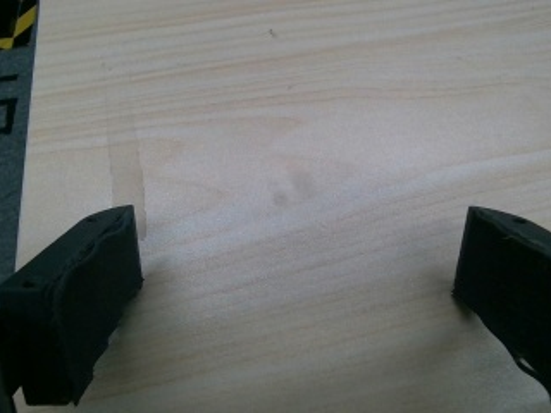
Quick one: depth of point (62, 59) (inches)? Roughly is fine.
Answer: around 5 in
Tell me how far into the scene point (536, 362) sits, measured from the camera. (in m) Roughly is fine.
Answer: around 0.07 m
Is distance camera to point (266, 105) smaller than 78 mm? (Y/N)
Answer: N
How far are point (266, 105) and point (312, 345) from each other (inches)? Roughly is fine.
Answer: around 3 in
